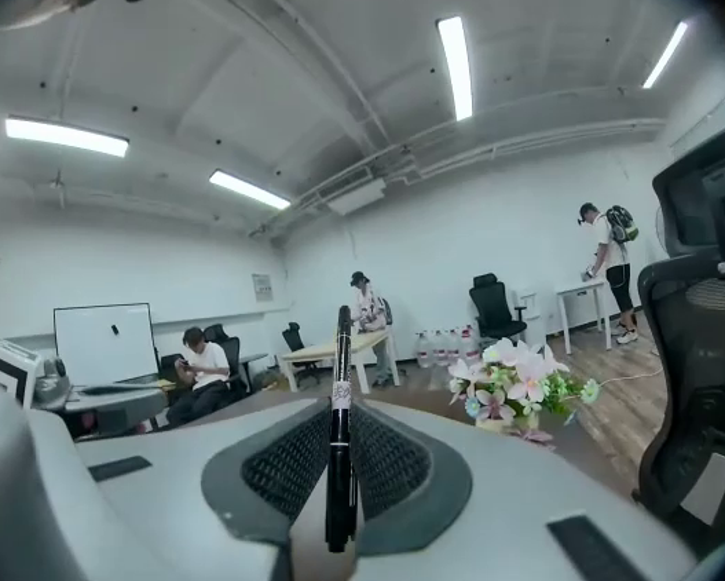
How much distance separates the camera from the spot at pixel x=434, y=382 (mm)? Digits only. 2413
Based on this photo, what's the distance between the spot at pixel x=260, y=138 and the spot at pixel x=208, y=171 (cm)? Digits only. 86.0
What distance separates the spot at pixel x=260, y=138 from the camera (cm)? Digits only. 220.8
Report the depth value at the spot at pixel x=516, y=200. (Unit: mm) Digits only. 2672
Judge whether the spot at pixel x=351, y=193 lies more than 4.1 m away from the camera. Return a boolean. false
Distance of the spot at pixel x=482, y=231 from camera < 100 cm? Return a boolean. false
